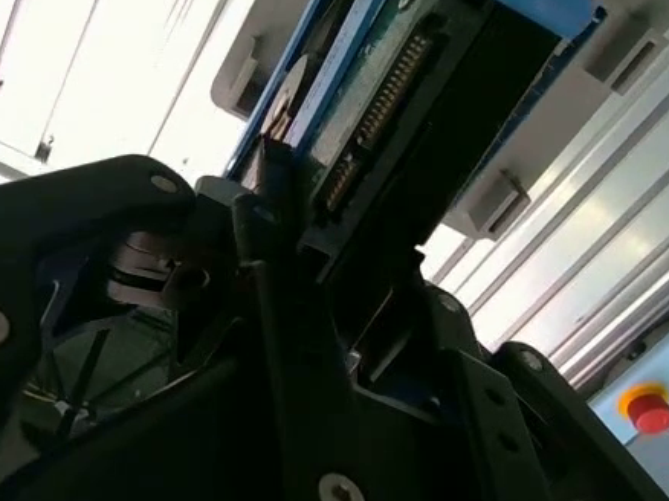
Give your best guess for how wide the red button is.
Answer:
Approximately 2.8 cm
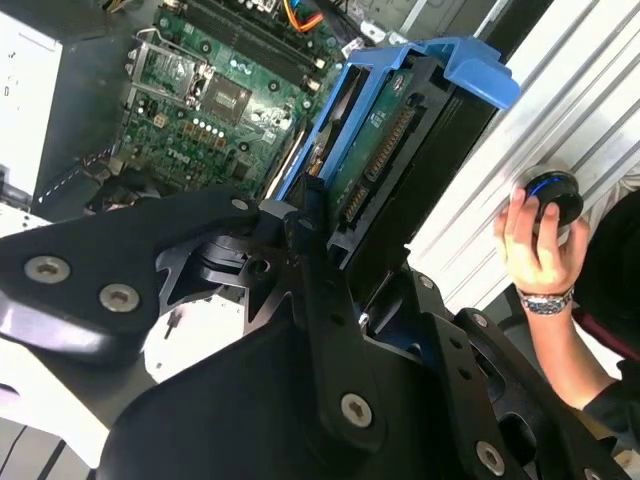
Give your best guess for how wide the small square chip seen at (225, 99) is.
Answer:
Approximately 4.1 cm
